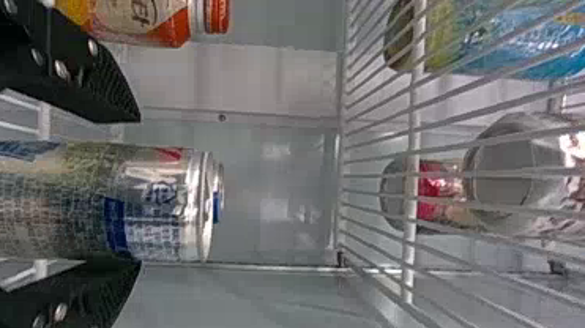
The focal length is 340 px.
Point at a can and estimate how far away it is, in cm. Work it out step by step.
Position in the image: (84, 201)
Opposite edges: (90, 258), (92, 142)
Size in the image = sqrt((92 - 90)**2 + (258 - 142)**2) = 116 px
True size ~ 5.0 cm
Distance = focal length * true size / size in the image = 340 * 5.0 / 116 = 14.7 cm
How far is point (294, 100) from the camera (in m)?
0.429
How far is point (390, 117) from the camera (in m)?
0.295
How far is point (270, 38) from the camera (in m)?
0.430
